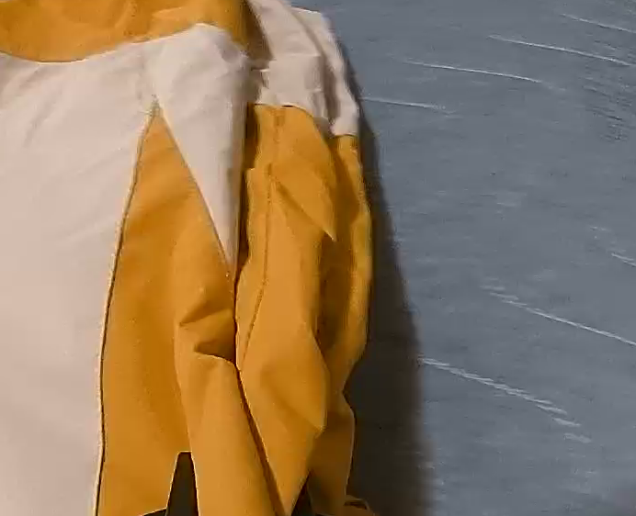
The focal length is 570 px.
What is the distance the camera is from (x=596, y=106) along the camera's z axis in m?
0.22

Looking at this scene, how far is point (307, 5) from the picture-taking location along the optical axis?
1.066 feet

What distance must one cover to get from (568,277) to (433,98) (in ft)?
0.35

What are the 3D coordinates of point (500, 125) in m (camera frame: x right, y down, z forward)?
(0.078, -0.057, 0.228)

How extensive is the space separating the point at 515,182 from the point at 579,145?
0.118 feet

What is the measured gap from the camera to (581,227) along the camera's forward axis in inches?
7.53

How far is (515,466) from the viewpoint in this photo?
154 millimetres

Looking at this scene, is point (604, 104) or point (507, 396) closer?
point (507, 396)

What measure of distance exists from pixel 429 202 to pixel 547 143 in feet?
0.19

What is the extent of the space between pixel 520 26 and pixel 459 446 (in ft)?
0.70

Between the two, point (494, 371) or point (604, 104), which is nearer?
point (494, 371)

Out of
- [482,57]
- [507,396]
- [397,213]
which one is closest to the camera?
[507,396]

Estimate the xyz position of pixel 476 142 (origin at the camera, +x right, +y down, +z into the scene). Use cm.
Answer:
(6.6, -4.8, 22.6)

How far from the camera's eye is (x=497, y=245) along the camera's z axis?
197mm

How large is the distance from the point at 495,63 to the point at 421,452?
184 mm

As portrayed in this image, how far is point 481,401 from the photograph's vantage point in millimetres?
169

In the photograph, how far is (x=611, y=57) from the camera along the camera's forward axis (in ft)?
0.79

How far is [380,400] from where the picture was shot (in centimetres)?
17.8

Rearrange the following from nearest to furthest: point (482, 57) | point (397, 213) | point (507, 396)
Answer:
point (507, 396) → point (397, 213) → point (482, 57)

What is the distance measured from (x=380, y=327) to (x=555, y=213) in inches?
3.11

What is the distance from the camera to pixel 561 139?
21.6 centimetres

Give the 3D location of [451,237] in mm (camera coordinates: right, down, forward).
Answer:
(49, -8, 205)

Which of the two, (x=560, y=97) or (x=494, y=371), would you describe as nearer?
(x=494, y=371)
